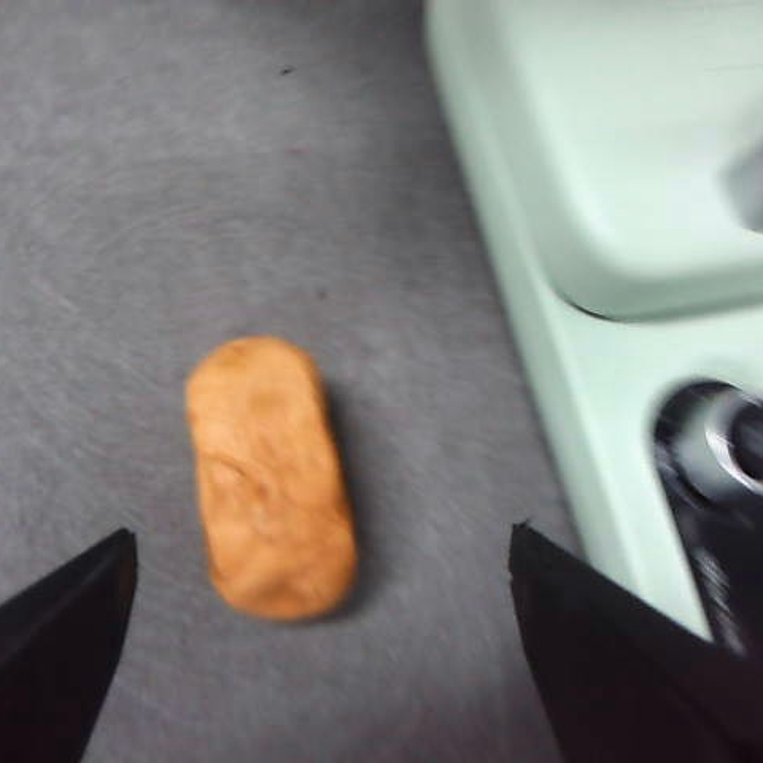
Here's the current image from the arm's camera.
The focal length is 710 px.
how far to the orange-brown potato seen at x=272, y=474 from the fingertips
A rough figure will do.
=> 10 centimeters
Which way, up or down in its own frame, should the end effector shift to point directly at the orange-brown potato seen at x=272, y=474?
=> down
